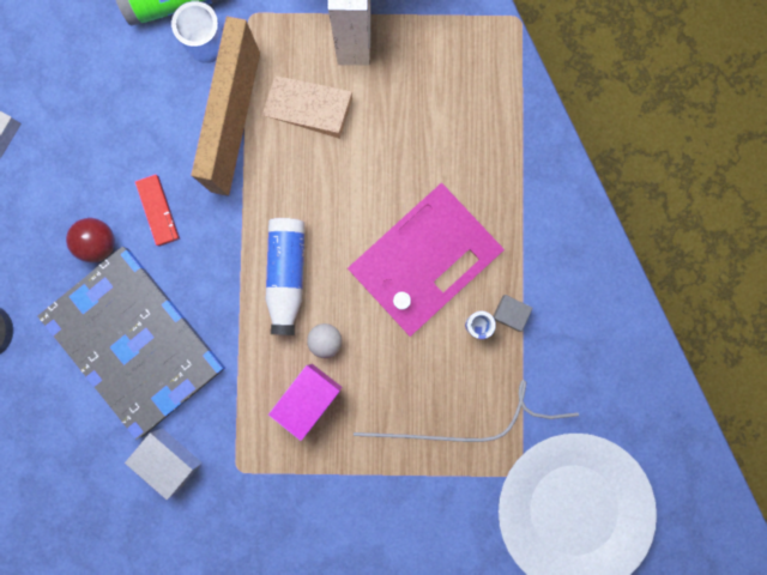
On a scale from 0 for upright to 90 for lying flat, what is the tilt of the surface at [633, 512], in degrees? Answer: 69
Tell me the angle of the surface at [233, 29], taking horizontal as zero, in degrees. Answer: 0
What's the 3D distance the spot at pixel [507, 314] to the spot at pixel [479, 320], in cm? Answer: 3.7
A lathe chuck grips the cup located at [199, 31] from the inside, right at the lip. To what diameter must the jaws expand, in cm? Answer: 4.7
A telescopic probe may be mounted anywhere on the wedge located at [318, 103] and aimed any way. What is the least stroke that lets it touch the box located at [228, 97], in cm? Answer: 1.9
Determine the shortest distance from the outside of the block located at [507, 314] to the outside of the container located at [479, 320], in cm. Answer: 0.6
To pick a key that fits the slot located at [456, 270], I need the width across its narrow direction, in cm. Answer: 1.8
